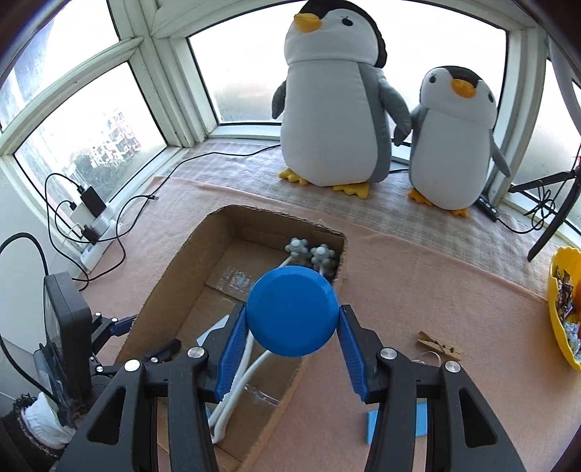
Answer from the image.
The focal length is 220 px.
(1) Please report the distance between the lens and the point at (356, 193).
a: 0.321 m
b: 0.154 m
Solution: a
(2) Please determine how far apart the point at (413, 219) and the point at (230, 233) are.
a: 0.150 m
b: 0.256 m
c: 0.088 m
d: 0.437 m
Solution: b
(3) Checking: how far is the point at (413, 219) from my camera right now?
a: 0.282 m
b: 0.443 m
Solution: a
